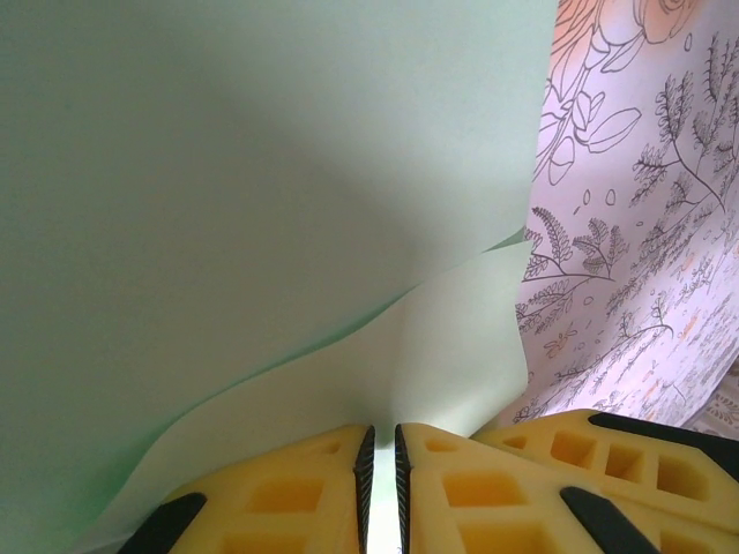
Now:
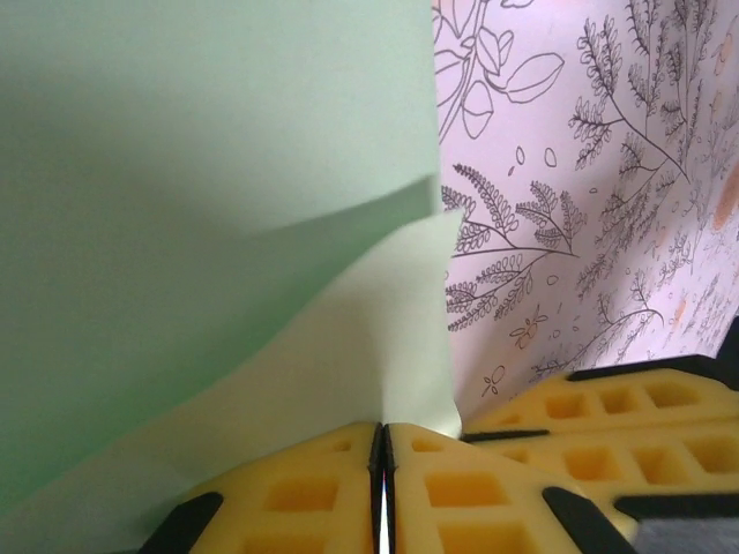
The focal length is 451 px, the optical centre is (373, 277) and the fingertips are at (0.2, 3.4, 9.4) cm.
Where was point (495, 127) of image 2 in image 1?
[572, 174]
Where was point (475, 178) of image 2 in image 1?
[546, 218]
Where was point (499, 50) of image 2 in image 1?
[590, 109]
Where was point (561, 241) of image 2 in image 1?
[603, 268]
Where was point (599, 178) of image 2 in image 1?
[647, 213]
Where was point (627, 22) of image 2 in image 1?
[703, 75]
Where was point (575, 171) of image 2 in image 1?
[628, 208]
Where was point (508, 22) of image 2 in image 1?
[603, 85]
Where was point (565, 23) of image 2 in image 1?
[650, 82]
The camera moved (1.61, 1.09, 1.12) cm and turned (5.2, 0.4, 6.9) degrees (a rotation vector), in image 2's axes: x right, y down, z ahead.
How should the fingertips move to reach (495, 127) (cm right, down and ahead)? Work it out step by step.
Same point in image 1: (572, 174)
Lens distortion: small
Corrected for the turn = (572, 174) rotated by (-5.2, -0.4, -6.9) degrees = (554, 194)
Disparity in y = 194 − 127 = 67 px
Pixels from centre = 194 − 277 = -83 px
Depth = (focal length × move down − pixels from centre × move ahead) / disparity = (451 × 1.09 − (-83) × 1.12) / 67 = (491.59 − (-92.96)) / 67 = 584.55 / 67 = 8.7 cm
Right of the camera = (x − centre x) × depth / focal length = (495 − 373) × 8.7 / 451 = 2.4 cm
Down from the camera = (y − centre y) × depth / focal length = (127 − 277) × 8.7 / 451 = -2.9 cm
Offset = (right, down, depth) − fingertips = (2.4, -2.9, 8.7) − (0.2, 3.4, 9.4) = (2.2, -6.3, -0.7) cm
Between the fingers? no
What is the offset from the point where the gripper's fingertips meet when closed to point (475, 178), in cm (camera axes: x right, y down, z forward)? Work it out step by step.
Same point in image 1: (546, 218)
Lens distortion: small
Corrected for the turn = (546, 218) rotated by (-5.2, -0.4, -6.9) degrees = (535, 239)
Disparity in y = 239 − 178 = 61 px
Pixels from centre = 239 − 277 = -38 px
Depth = (focal length × move down − pixels from centre × move ahead) / disparity = (451 × 1.09 − (-38) × 1.12) / 61 = (491.59 − (-42.56)) / 61 = 534.15 / 61 = 8.8 cm
Right of the camera = (x − centre x) × depth / focal length = (475 − 373) × 8.8 / 451 = 2.0 cm
Down from the camera = (y − centre y) × depth / focal length = (178 − 277) × 8.8 / 451 = -1.9 cm
Offset = (right, down, depth) − fingertips = (2.0, -1.9, 8.8) − (0.2, 3.4, 9.4) = (1.8, -5.3, -0.6) cm
Between the fingers? no
